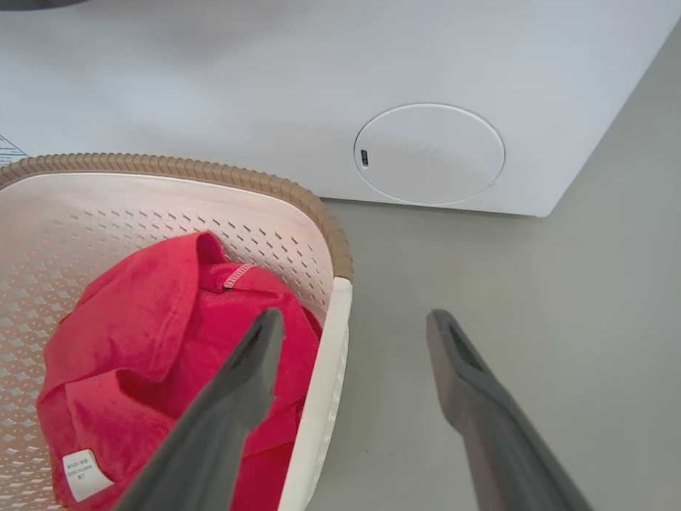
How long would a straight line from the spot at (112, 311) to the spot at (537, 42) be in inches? Roughly 13.3 in.
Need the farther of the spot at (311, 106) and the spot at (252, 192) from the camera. The spot at (311, 106) is farther.
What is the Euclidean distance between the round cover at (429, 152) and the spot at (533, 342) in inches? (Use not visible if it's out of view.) It comes to 7.7 in.
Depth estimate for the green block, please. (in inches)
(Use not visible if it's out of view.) not visible
